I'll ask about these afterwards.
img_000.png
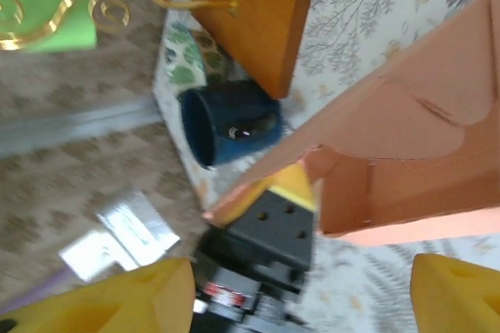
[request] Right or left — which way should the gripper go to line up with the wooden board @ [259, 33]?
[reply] left
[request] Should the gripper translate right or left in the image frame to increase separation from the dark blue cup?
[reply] right
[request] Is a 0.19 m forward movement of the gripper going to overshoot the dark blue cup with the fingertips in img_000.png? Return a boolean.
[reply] false
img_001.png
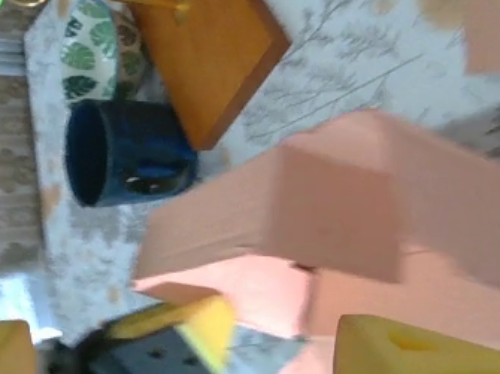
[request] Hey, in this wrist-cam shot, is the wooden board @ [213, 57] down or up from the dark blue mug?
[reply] up
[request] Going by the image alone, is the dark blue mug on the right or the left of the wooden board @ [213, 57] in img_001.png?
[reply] left
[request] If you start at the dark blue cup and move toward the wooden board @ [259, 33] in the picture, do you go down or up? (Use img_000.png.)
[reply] up
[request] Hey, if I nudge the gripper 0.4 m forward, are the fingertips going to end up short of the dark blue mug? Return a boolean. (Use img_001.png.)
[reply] false
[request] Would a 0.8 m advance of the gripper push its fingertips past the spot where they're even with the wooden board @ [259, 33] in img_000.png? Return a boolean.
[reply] true
